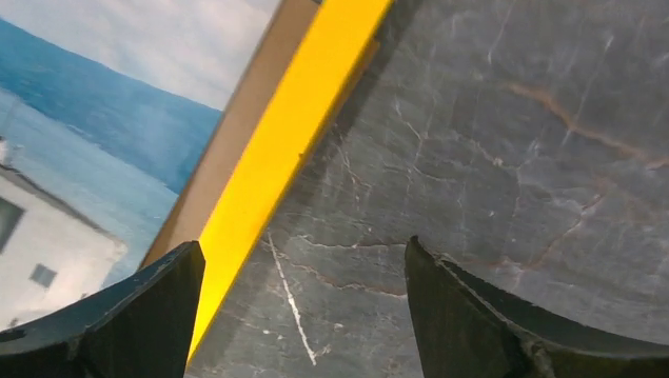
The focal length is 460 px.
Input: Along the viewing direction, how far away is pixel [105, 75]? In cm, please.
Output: about 19.3 cm
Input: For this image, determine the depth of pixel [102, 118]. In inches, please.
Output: about 7.7 in
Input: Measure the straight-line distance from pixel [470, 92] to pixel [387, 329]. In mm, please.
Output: about 110 mm
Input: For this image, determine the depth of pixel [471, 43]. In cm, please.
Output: about 18.4 cm
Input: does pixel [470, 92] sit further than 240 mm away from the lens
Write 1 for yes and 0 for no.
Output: 0
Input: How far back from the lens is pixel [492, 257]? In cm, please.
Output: about 19.9 cm
